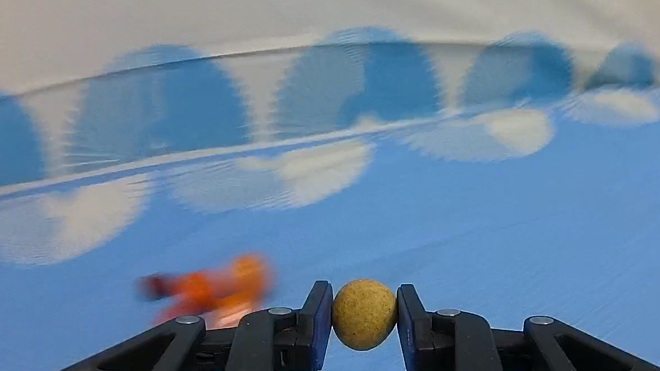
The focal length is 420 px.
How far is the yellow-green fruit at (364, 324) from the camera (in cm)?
13.6
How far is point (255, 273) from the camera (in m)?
0.327
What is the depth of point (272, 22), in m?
0.544
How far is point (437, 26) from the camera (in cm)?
62.0
